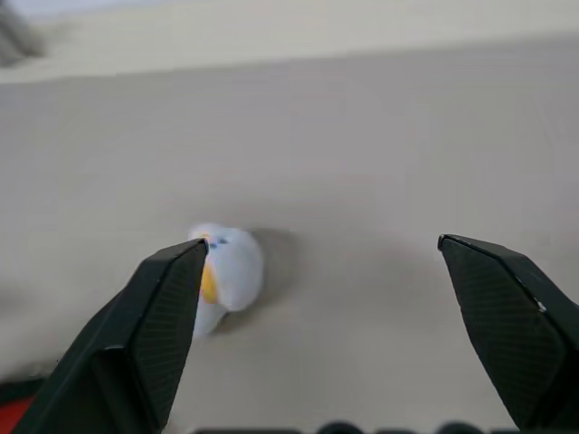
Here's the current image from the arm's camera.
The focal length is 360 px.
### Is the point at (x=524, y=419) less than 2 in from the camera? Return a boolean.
False

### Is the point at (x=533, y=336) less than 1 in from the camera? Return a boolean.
False

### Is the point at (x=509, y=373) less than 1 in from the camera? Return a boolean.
False

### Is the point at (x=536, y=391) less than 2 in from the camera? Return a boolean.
False

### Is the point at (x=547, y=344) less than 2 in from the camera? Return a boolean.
False

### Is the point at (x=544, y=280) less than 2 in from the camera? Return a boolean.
False

